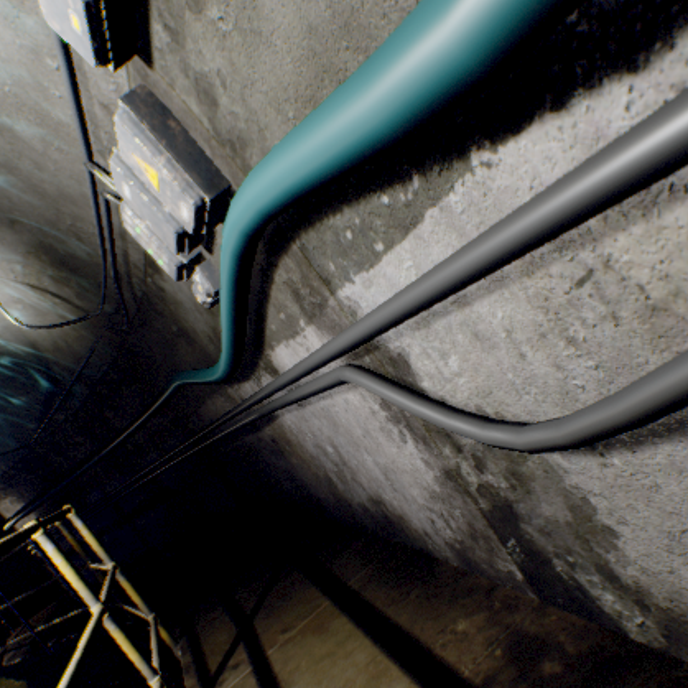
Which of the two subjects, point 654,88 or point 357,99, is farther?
point 357,99

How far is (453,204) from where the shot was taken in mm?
1048

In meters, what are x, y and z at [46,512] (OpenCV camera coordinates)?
(-4.34, 2.50, 7.55)

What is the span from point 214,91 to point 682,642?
1.87 meters

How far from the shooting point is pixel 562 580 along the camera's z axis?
154 centimetres

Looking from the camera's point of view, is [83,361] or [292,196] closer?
[292,196]

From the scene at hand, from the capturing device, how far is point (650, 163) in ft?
1.99

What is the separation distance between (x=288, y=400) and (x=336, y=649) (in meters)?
1.19

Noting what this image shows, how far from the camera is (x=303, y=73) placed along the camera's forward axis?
119 centimetres

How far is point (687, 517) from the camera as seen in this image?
97 centimetres

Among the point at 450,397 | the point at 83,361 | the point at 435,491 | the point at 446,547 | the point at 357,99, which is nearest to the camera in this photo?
the point at 357,99

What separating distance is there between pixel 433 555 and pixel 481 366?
1.60m

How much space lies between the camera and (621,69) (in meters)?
0.68

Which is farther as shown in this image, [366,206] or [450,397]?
[450,397]

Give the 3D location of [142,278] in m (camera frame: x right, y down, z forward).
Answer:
(-1.40, -0.43, 3.80)

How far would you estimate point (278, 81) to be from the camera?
1.28 meters

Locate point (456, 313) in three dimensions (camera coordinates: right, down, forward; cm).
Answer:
(26, -6, 123)

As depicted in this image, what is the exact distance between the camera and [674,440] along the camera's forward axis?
90cm

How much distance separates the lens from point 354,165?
0.99m

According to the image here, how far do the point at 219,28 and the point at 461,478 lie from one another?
4.65 feet

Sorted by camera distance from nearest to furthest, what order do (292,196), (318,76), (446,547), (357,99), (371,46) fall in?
(357,99) → (371,46) → (318,76) → (292,196) → (446,547)

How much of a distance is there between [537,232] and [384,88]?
0.97ft

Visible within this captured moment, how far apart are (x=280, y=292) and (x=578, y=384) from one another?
132 centimetres
